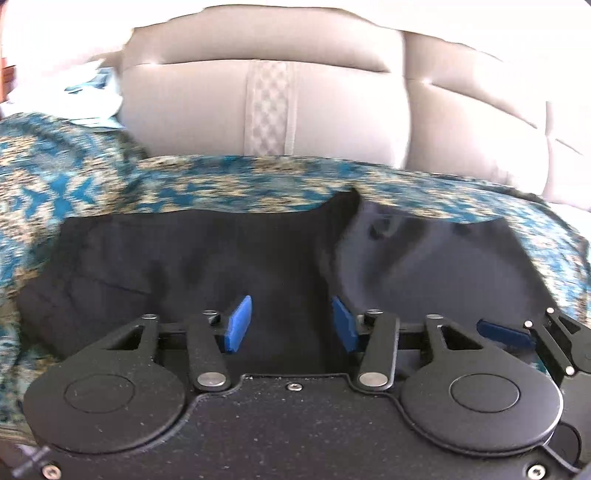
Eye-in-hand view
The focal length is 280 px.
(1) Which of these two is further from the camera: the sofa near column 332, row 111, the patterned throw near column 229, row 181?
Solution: the sofa
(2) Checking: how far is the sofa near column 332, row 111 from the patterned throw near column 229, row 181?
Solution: roughly 25.9 cm
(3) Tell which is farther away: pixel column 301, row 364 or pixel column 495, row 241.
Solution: pixel column 495, row 241
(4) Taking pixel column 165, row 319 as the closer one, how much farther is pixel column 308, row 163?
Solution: roughly 31.3 cm
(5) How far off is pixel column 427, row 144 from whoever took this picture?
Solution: roughly 58.2 cm
